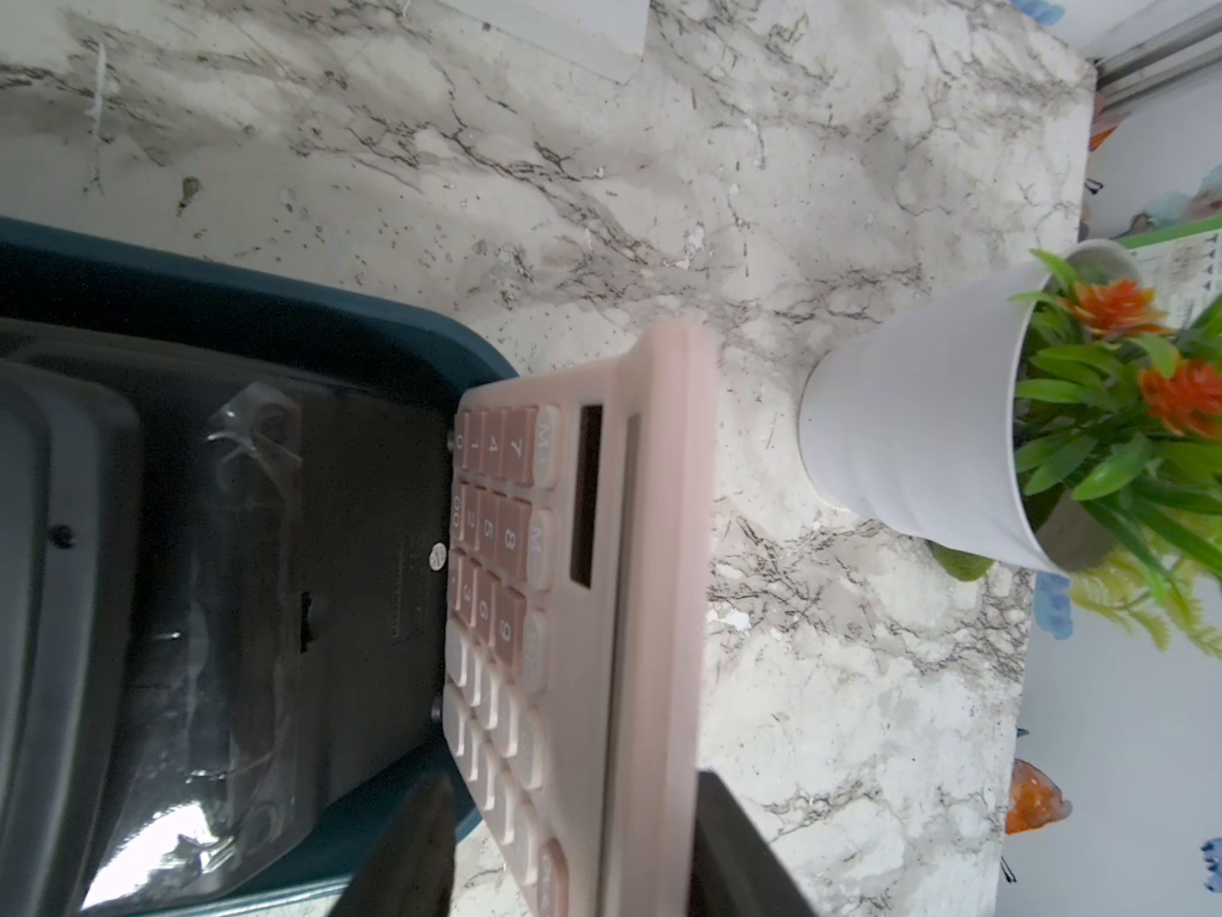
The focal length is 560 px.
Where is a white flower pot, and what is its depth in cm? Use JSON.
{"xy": [905, 412], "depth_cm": 24.7}
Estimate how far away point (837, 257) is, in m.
0.32
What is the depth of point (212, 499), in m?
0.12
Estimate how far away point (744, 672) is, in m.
0.31
